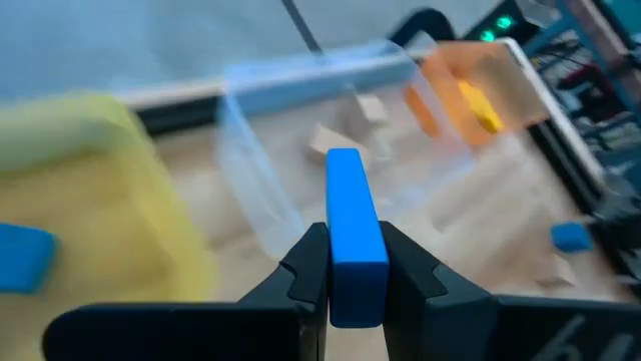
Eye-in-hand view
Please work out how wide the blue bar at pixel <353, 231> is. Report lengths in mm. I'd estimate 15 mm.
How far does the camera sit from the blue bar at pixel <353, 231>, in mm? Close to 90 mm.
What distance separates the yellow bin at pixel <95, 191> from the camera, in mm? 210 mm.
